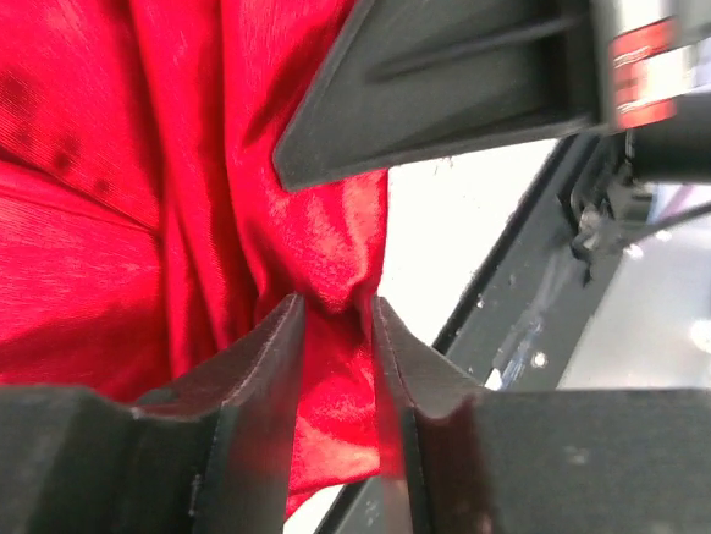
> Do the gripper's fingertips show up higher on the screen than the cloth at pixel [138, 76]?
No.
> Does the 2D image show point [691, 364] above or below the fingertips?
Below.
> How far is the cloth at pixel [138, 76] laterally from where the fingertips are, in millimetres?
Left 54 millimetres.
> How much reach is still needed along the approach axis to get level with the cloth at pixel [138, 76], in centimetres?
About 4.0 centimetres.
